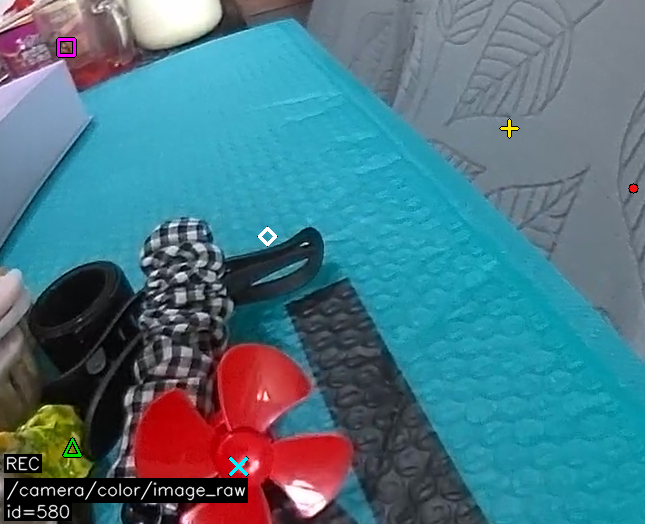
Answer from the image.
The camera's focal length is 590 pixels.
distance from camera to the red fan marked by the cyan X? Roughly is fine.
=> Roughly 0.14 meters.
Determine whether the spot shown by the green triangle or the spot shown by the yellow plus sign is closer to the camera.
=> The spot shown by the green triangle.
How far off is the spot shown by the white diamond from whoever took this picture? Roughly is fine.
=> Roughly 0.25 meters.
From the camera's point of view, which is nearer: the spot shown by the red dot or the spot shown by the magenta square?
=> The spot shown by the red dot.
